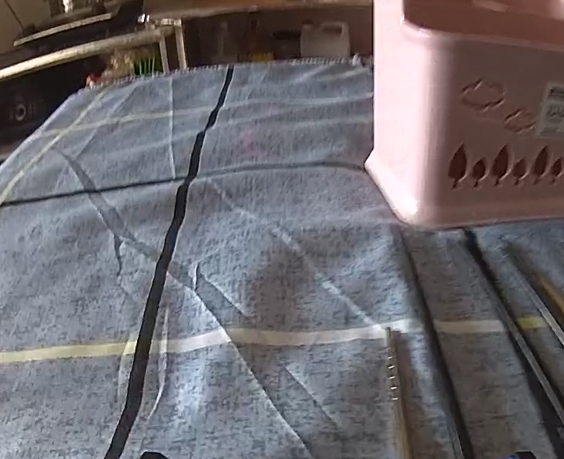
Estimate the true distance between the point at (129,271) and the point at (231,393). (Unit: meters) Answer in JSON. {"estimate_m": 0.101}
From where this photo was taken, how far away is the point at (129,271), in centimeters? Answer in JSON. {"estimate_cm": 24.0}
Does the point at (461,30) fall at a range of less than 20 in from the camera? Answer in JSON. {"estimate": true}
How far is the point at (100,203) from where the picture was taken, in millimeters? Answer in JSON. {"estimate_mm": 307}
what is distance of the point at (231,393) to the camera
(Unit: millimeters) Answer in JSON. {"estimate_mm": 171}
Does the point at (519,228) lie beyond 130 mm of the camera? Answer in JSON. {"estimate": true}
